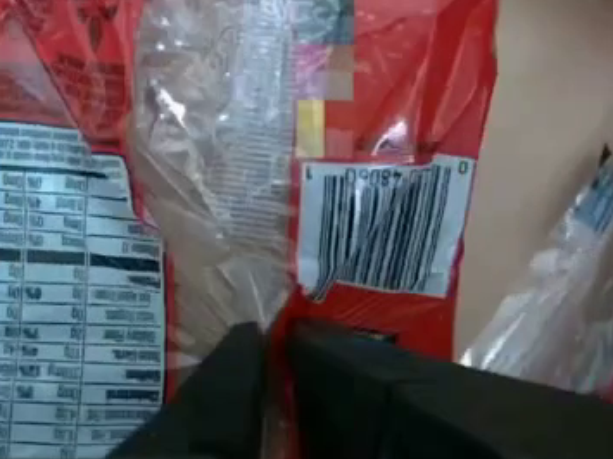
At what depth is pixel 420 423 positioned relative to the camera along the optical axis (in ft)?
0.19

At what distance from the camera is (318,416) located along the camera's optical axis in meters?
0.08

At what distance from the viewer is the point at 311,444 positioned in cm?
8.5

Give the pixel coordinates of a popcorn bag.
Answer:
(233,142)

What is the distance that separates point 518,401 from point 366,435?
0.056ft

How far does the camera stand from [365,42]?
99 mm

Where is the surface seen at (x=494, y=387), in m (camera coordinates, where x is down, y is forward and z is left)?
(0.018, 0.065, -0.021)

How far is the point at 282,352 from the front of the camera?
0.10 meters

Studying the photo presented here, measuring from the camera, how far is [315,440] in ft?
0.27

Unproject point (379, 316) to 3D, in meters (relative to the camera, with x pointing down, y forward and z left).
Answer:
(0.016, 0.105, -0.013)

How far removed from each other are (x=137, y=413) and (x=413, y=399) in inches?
2.09

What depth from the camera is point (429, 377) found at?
6.8 cm

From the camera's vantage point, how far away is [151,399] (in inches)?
3.65
